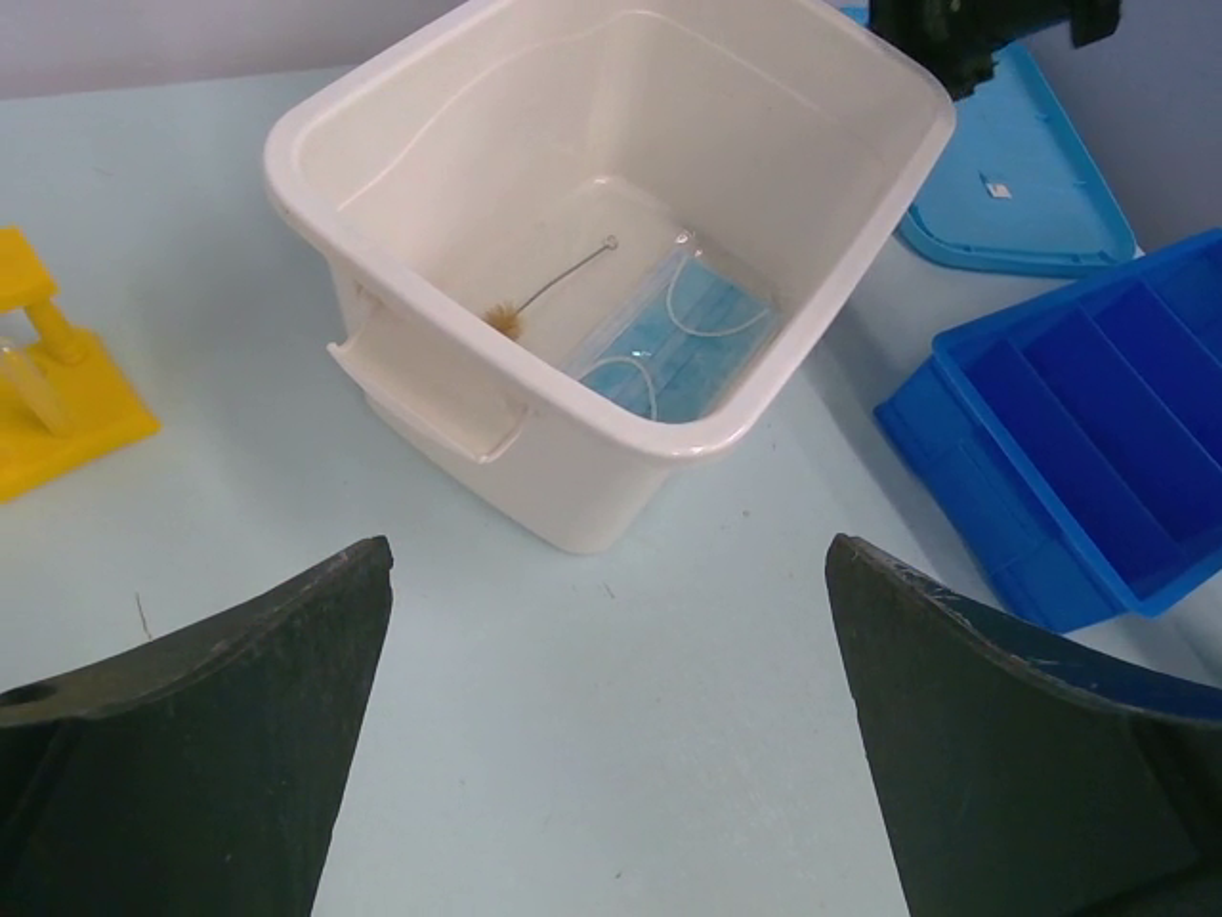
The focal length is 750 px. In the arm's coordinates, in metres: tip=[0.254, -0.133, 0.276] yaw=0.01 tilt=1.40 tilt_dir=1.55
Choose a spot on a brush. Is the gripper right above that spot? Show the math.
Brush: at (506, 310)
Where the gripper would land: (508, 753)
Error right in the picture ≈ -0.021 m
Error up in the picture ≈ 0.276 m
Picture right, in the arm's axes = (cos(yaw), sin(yaw)) = (cos(0.01), sin(0.01)) = (1.000, 0.010)
Picture up, in the arm's axes = (-sin(yaw), cos(yaw)) = (-0.010, 1.000)
Move = error right × picture right + error up × picture up = -0.021 × (1.000, 0.010) + 0.276 × (-0.010, 1.000) = (-0.024, 0.276) m
Goal = tip + move = (0.254, -0.133) + (-0.024, 0.276) = (0.230, 0.143) m
Distance to move = √((-0.024)² + 0.276²) = 0.277 m
Lined up (within 0.02 m)? 0.277 ≥ 0.02, so no
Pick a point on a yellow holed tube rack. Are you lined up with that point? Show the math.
Yellow holed tube rack: at (69, 409)
Where the gripper would land: (508, 753)
Error right in the picture ≈ -0.240 m
Error up in the picture ≈ 0.156 m
Picture right, in the arm's axes = (cos(yaw), sin(yaw)) = (cos(0.01), sin(0.01)) = (1.000, 0.010)
Picture up, in the arm's axes = (-sin(yaw), cos(yaw)) = (-0.010, 1.000)
Move = error right × picture right + error up × picture up = -0.240 × (1.000, 0.010) + 0.156 × (-0.010, 1.000) = (-0.242, 0.154) m
Goal = tip + move = (0.254, -0.133) + (-0.242, 0.154) = (0.012, 0.021) m
Distance to move = √((-0.242)² + 0.154²) = 0.287 m
Lined up (within 0.02 m)? 0.287 ≥ 0.02, so no
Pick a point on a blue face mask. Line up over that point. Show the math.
Blue face mask: at (694, 329)
Where the gripper would land: (508, 753)
Error right in the picture ≈ 0.110 m
Error up in the picture ≈ 0.286 m
Picture right, in the arm's axes = (cos(yaw), sin(yaw)) = (cos(0.01), sin(0.01)) = (1.000, 0.010)
Picture up, in the arm's axes = (-sin(yaw), cos(yaw)) = (-0.010, 1.000)
Move = error right × picture right + error up × picture up = 0.110 × (1.000, 0.010) + 0.286 × (-0.010, 1.000) = (0.107, 0.287) m
Goal = tip + move = (0.254, -0.133) + (0.107, 0.287) = (0.361, 0.154) m
Distance to move = √(0.107² + 0.287²) = 0.306 m
Lined up already (within 0.02 m)? 0.306 ≥ 0.02, so no
